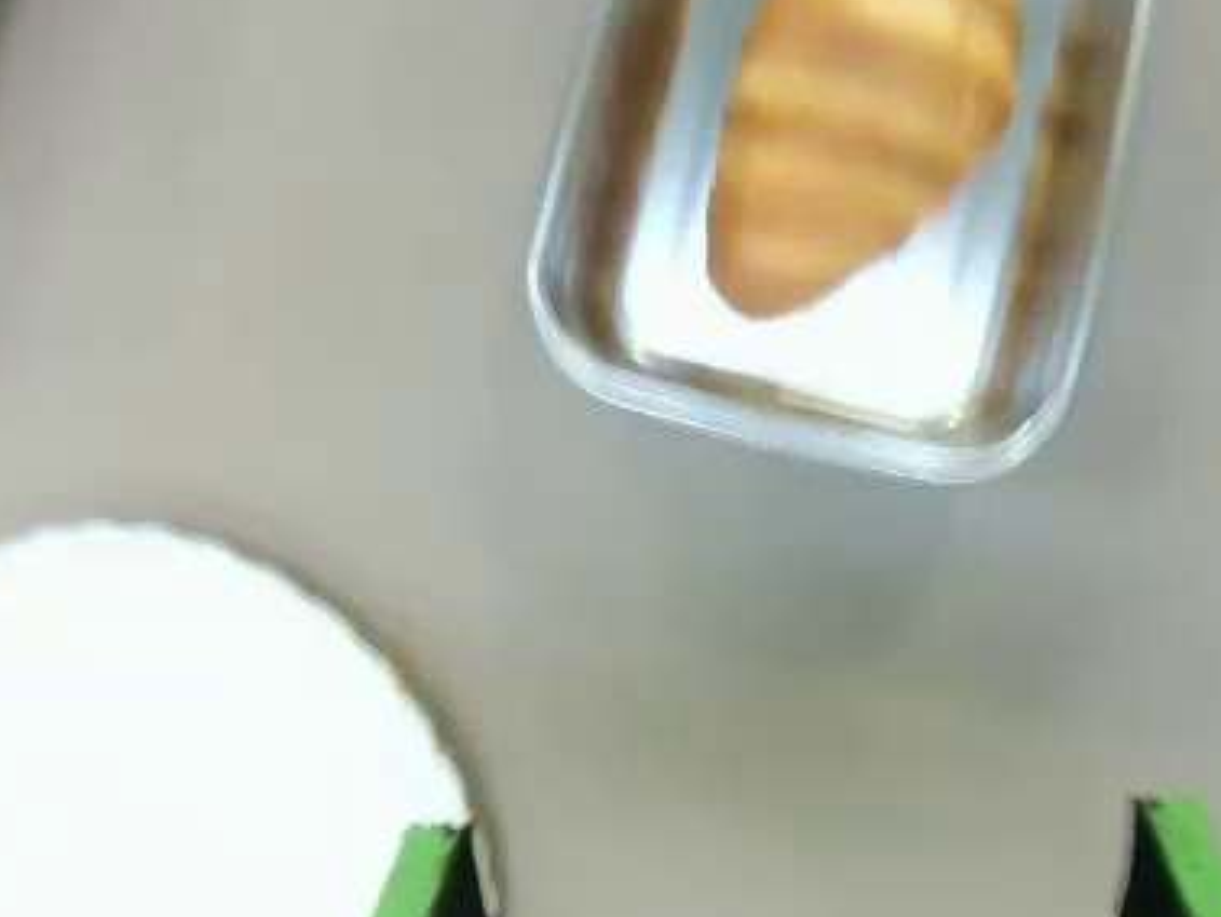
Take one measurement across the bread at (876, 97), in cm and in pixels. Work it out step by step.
Actual size ≈ 6.5 cm
Opposite edges: (763, 8), (969, 170)
Size in pixels = √((969 - 763)² + (170 - 8)²) = 262 px
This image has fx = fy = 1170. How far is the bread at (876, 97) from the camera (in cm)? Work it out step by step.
Distance from the camera = focal length · actual size / size in pixels = 1170 · 6.5 / 262 = 29.0 cm
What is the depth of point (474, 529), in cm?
31.7
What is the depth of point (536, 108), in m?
0.31
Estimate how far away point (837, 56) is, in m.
0.27
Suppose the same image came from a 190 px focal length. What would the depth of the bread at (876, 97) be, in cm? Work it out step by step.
Distance from the camera = focal length · actual size / size in pixels = 190 · 6.5 / 262 = 4.7 cm
